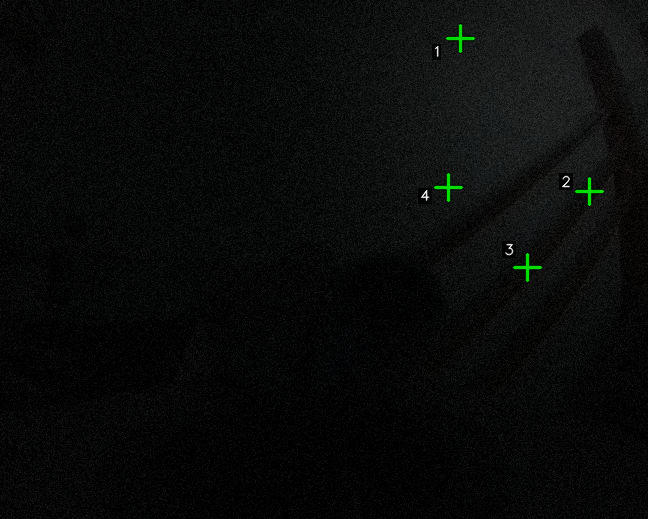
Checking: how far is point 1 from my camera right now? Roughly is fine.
749 mm

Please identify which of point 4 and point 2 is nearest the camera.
Point 4

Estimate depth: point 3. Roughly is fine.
662 mm

